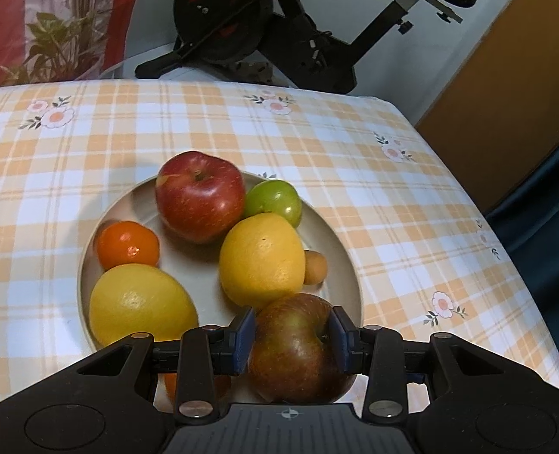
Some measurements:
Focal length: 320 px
<question>Which is nearer to us in this shot, the dark red-brown apple located at (301, 351) or the green fruit located at (273, 200)?</question>
<answer>The dark red-brown apple</answer>
<question>What distance is the beige plate located at (340, 256) from the camera at?</question>
<answer>Approximately 249 millimeters</answer>
<question>How far away from the viewer does the small tan fruit located at (315, 266) sit?</question>
<answer>Approximately 232 millimeters</answer>
<question>For this image, is the camera closer to the mandarin located at (126, 246) or not, when compared with the surface at (486, 107)?</question>
<answer>Yes</answer>
<question>Estimate the depth separation of the surface at (91, 111) relative to the red apple located at (200, 203).</question>
<answer>Approximately 89 millimeters</answer>
